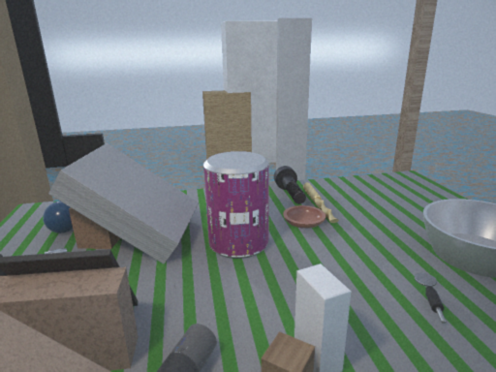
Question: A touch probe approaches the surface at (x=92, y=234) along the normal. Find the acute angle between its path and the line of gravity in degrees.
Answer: 90

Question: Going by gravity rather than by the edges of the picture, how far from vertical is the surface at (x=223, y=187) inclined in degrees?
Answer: 0

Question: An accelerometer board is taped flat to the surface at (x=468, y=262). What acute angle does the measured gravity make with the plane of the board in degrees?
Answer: 24

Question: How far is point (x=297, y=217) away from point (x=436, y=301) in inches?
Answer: 8

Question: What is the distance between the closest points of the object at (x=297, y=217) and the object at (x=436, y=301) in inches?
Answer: 6

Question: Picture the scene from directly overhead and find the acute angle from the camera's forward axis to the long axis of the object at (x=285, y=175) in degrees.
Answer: 8

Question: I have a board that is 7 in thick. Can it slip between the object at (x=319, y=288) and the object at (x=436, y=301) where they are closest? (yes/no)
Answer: no

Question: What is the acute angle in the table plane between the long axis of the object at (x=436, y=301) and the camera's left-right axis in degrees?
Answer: 79

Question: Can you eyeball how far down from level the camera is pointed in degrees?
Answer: 22

